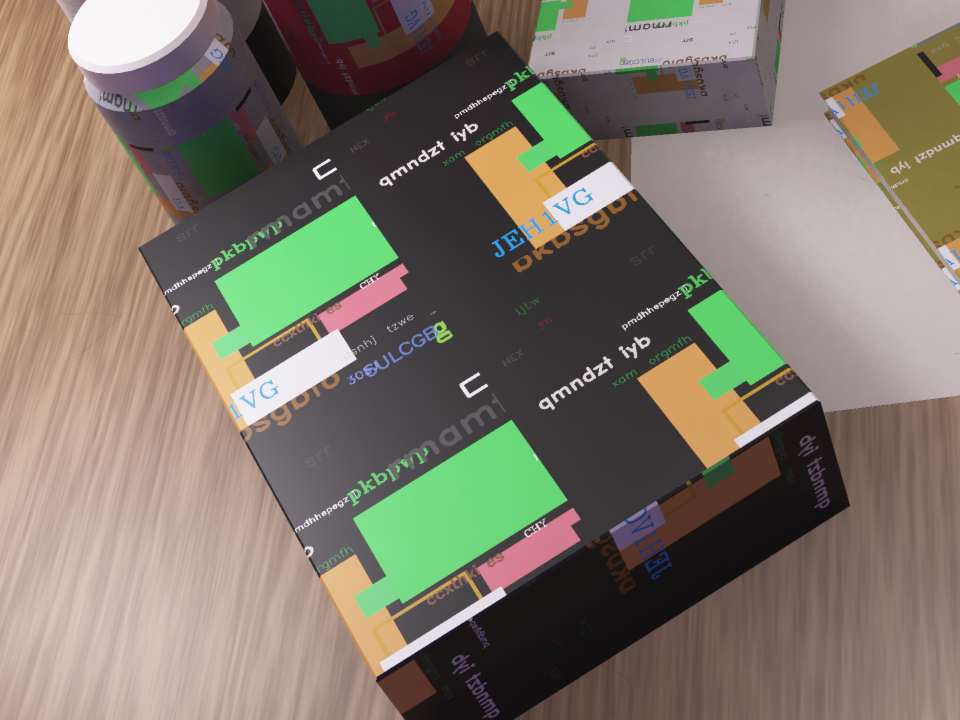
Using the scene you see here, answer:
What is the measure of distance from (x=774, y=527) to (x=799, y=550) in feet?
0.05

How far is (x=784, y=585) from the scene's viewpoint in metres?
0.61

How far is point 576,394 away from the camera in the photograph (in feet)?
1.97

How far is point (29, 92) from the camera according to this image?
87.7 centimetres

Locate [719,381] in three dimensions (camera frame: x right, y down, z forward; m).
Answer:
(0.074, 0.007, 0.585)

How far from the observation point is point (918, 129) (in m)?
0.69

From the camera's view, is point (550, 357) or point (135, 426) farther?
point (135, 426)

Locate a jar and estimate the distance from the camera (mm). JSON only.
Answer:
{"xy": [181, 96], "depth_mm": 701}

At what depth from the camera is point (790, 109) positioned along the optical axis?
727 millimetres

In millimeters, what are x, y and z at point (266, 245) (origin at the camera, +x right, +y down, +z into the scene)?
(-77, -41, 681)

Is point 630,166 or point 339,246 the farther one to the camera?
point 630,166

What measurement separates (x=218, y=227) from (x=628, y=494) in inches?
8.14

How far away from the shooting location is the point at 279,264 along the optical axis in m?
0.67

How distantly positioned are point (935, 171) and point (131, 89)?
0.961 ft

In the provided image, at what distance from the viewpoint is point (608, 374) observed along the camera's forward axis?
600mm

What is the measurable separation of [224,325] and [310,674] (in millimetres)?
125

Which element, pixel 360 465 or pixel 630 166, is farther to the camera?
pixel 630 166

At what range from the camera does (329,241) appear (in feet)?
2.21
